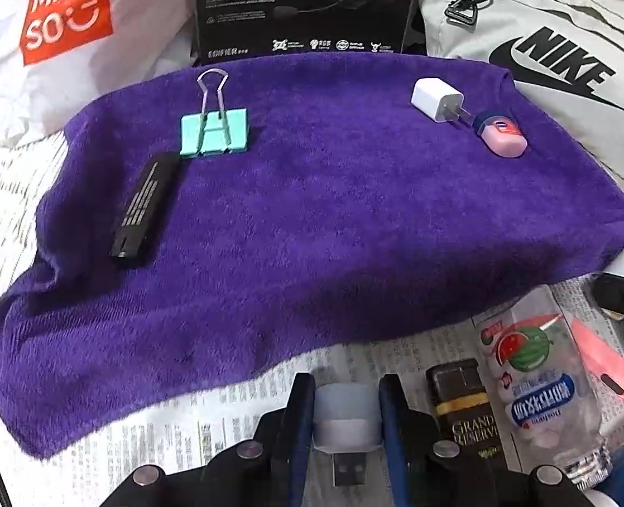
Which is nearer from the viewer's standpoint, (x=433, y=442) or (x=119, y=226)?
(x=433, y=442)

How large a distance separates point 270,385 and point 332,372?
0.081 ft

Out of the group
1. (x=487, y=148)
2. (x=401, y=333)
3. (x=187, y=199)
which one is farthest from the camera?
(x=487, y=148)

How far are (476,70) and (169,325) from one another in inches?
12.05

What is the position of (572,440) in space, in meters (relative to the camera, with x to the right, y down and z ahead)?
(0.092, 0.064, 0.081)

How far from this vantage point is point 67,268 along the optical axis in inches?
4.74

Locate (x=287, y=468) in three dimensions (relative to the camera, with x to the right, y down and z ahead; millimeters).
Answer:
(-7, 48, 66)

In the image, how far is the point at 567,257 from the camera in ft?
0.42

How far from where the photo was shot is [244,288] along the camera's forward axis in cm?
14.3

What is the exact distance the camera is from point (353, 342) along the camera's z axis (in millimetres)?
132

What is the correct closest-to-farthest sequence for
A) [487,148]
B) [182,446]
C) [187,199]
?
[182,446], [187,199], [487,148]

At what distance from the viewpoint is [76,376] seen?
9.3 centimetres

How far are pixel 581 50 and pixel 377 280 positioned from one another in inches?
12.47

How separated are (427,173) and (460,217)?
38mm

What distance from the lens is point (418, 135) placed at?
0.22 meters

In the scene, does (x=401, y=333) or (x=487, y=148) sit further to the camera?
(x=487, y=148)

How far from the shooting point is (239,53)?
301mm

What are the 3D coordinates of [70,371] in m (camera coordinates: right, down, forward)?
(-0.085, 0.037, 0.091)

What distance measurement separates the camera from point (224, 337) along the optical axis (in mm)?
105

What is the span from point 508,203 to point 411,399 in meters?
0.14

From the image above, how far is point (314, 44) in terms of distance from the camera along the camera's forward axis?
0.30 meters

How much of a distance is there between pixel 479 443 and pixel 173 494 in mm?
102
